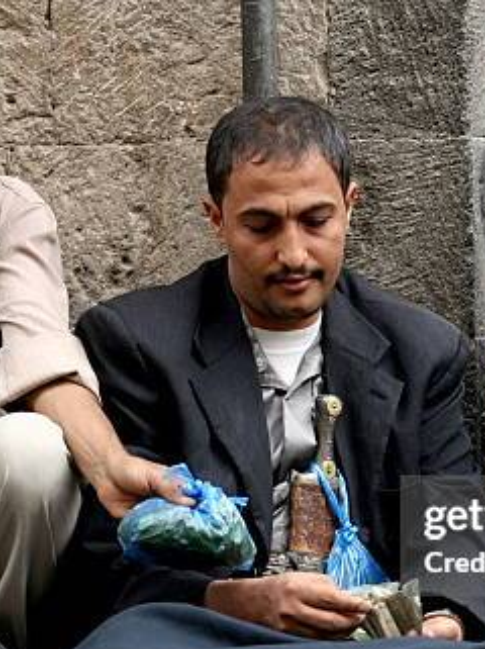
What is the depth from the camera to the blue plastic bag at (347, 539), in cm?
492.6
